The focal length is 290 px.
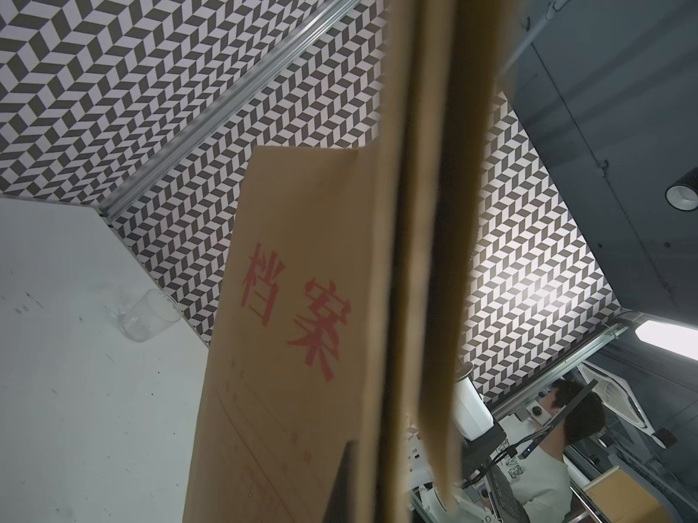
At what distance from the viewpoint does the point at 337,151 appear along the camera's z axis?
0.107m

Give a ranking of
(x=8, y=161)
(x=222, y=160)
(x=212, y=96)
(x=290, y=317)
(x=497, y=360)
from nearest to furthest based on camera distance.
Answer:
(x=290, y=317) < (x=8, y=161) < (x=212, y=96) < (x=222, y=160) < (x=497, y=360)

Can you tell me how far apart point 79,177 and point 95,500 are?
1.799 ft

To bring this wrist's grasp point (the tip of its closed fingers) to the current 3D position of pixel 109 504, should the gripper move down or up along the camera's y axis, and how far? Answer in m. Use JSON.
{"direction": "down", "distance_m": 0.237}

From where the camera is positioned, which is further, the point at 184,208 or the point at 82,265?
the point at 184,208

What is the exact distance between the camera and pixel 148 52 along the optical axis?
0.499 m

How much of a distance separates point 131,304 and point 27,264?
16.3 cm

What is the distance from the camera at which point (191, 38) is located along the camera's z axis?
53.1 cm

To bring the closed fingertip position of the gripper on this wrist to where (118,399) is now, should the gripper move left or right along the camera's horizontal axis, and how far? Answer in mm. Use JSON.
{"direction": "left", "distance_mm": 369}

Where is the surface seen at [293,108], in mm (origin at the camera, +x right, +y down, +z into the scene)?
(-131, -340, 724)

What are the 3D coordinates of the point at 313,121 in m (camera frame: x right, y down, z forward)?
(-0.083, -0.314, 0.730)

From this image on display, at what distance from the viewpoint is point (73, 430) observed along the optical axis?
0.379m

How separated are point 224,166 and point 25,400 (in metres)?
0.539

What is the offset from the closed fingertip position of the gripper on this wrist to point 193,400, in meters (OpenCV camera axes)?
(-0.316, 0.209, 0.483)

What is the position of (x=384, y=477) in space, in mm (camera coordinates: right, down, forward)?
(9, 53, 73)

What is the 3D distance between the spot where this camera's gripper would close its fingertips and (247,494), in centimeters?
5.9

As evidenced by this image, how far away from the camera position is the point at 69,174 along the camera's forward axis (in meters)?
0.576

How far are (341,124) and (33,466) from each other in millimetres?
759

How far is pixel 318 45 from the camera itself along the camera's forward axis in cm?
71.2

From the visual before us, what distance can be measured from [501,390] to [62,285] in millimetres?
1010

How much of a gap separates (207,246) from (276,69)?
42.7 centimetres

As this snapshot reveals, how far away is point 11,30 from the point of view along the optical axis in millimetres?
370

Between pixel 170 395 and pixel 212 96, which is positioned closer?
pixel 170 395

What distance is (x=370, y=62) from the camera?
72.6 centimetres

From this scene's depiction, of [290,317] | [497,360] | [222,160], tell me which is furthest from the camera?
[497,360]

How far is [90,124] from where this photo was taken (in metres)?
0.527
